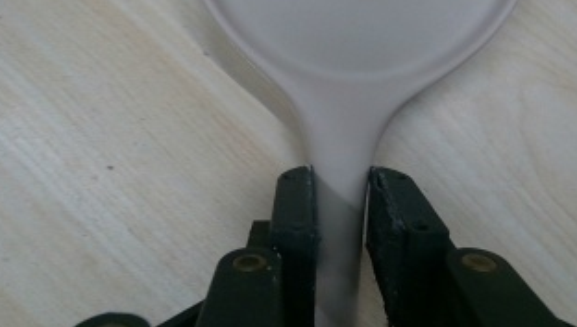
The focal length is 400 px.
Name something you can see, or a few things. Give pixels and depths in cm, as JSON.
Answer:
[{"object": "pale grey spoon", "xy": [359, 37], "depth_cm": 9.3}]

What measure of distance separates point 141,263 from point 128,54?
60 millimetres

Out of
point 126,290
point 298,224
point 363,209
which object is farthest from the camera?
point 126,290

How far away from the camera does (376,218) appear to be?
0.086 m

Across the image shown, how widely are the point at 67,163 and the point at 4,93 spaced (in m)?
0.026

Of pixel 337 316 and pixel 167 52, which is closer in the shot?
pixel 337 316

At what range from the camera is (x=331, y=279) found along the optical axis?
92 millimetres

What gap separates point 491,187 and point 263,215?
6.8 centimetres

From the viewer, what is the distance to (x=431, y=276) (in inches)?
2.80

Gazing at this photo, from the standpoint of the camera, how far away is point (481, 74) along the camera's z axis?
11.9cm

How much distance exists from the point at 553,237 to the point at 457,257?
7.0 cm

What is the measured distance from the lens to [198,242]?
0.378 ft

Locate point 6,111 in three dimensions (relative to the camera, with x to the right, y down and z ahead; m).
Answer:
(-0.079, -0.014, 0.116)

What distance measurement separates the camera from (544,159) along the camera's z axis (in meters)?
0.118

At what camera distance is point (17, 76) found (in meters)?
0.117

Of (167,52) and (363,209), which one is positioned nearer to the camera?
(363,209)

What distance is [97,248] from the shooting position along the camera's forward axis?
0.114m

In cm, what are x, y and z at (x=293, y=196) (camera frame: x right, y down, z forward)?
(0.1, 0.7, 8.2)
